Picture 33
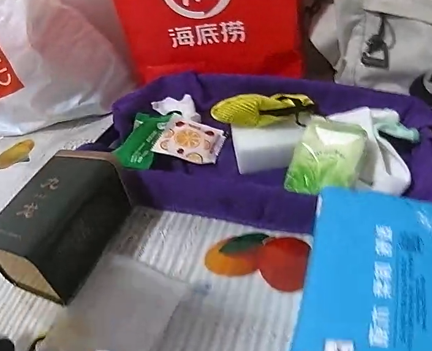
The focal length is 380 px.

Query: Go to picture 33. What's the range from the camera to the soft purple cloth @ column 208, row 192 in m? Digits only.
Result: 0.309
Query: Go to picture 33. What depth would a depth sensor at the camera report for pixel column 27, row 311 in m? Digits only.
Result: 0.271
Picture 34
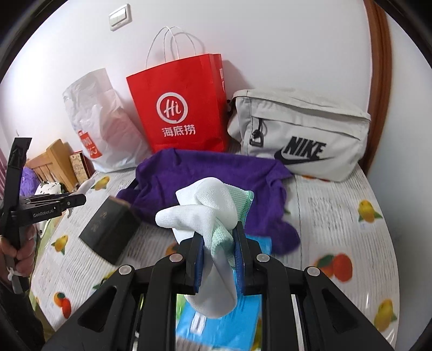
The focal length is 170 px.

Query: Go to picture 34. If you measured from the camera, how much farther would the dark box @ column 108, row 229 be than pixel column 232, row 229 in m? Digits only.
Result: 0.132
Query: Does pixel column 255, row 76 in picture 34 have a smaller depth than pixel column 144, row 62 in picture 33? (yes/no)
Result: Yes.
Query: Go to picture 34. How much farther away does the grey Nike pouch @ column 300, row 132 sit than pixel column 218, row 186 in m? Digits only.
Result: 0.187
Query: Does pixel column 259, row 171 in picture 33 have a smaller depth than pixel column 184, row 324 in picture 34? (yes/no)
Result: No.
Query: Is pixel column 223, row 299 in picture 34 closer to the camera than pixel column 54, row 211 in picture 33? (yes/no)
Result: Yes.
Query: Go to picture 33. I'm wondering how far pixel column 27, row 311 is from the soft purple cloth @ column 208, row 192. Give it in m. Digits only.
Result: 0.182
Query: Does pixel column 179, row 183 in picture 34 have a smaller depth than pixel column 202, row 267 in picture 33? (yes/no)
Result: No.
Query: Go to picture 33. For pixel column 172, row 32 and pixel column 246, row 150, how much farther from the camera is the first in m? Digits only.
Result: 0.120
